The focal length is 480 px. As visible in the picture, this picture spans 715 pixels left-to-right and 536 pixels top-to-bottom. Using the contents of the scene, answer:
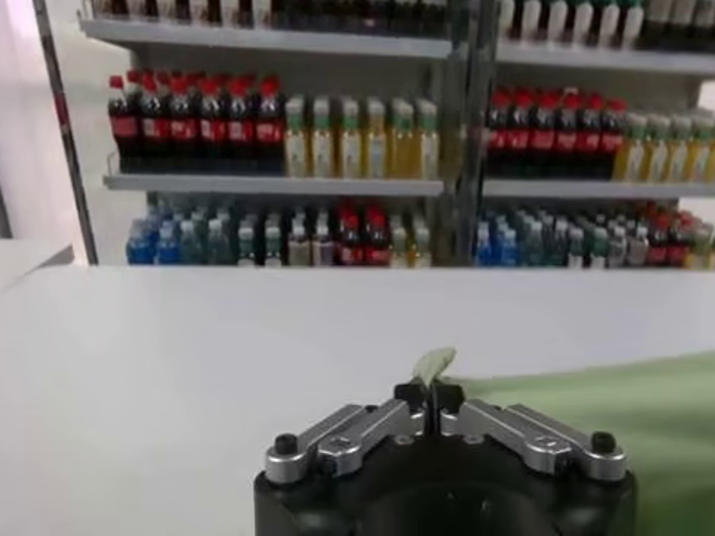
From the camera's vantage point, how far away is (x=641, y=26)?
4.118 feet

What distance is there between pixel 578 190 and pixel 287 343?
3.953 feet

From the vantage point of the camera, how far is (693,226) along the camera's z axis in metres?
1.43

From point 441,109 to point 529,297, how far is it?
0.92m

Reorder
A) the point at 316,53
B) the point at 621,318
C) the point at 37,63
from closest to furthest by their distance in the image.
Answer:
1. the point at 621,318
2. the point at 316,53
3. the point at 37,63

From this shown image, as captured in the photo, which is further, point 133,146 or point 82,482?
point 133,146

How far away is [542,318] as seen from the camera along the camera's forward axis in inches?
18.39

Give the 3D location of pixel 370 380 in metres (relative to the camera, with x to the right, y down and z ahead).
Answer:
(0.011, 0.088, 0.374)

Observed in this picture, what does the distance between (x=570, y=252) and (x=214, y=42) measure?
1147 millimetres

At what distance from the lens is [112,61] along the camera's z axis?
54.08 inches

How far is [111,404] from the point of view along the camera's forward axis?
1.136 feet

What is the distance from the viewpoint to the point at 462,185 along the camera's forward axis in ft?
4.10

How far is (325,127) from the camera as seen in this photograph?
4.231ft

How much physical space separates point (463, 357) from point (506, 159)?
3.533 ft

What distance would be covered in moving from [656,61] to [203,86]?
121.6 cm

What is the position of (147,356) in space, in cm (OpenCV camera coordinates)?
(-16.7, 7.1, 40.0)

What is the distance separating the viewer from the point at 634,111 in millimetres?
1424

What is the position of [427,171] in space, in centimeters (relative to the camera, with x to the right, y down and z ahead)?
(19.9, -27.1, 133.2)

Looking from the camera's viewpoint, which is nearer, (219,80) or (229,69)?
(219,80)

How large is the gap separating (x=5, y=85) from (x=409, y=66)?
147.8 centimetres

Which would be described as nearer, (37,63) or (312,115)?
(312,115)

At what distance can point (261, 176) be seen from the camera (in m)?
1.30

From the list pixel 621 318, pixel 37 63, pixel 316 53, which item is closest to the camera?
pixel 621 318
